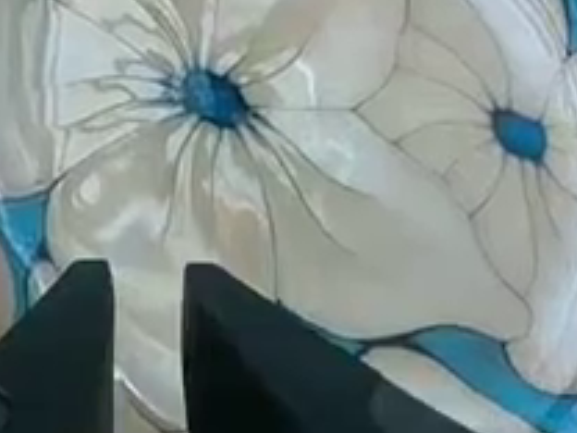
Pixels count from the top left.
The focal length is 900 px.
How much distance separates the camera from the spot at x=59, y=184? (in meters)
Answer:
0.183 m
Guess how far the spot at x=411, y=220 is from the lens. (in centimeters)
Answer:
22.0 cm
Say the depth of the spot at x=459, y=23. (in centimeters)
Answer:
24.5 cm
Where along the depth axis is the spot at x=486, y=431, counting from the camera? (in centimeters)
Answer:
20.9 cm
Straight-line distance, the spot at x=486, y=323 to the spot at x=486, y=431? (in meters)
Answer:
0.024 m
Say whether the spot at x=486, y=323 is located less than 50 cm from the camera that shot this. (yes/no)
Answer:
yes
